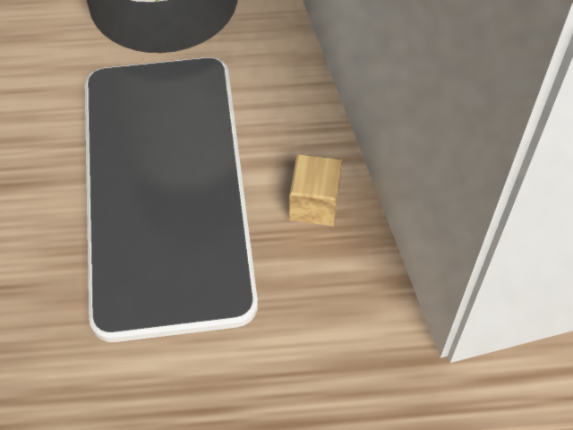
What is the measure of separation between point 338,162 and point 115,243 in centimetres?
11.4

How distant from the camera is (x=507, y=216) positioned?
0.299 m

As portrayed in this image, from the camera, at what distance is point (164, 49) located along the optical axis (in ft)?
1.647

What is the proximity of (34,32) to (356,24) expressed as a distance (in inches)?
7.90

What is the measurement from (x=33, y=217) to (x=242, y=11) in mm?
172

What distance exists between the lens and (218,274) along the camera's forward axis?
16.60 inches

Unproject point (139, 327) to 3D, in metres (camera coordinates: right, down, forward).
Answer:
(-0.067, 0.051, 0.408)

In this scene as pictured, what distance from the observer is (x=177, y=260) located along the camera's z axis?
0.426 meters

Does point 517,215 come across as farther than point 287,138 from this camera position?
No

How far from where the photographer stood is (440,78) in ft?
1.057

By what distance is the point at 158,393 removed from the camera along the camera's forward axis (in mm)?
400

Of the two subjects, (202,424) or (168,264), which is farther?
(168,264)

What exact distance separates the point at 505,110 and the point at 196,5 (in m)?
0.253

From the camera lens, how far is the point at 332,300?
0.424 m

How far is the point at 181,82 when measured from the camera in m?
0.482

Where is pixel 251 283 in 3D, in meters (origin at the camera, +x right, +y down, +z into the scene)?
(-0.017, 0.032, 0.419)

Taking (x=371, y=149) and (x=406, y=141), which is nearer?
(x=406, y=141)
